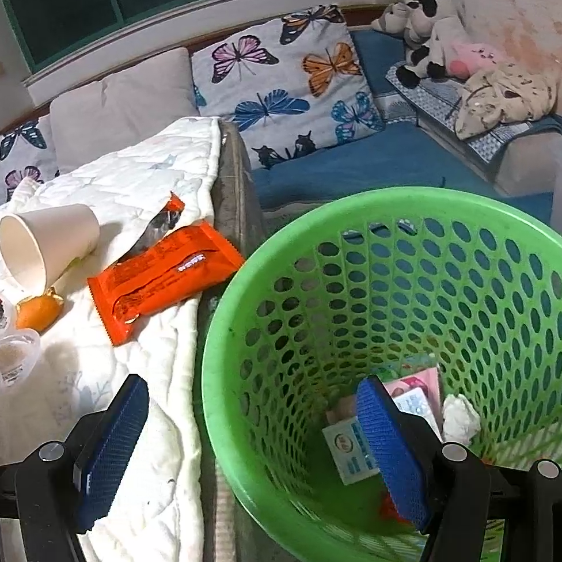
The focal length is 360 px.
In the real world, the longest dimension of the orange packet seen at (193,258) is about 10.7 centimetres.
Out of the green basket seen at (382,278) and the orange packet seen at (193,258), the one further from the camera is the green basket.
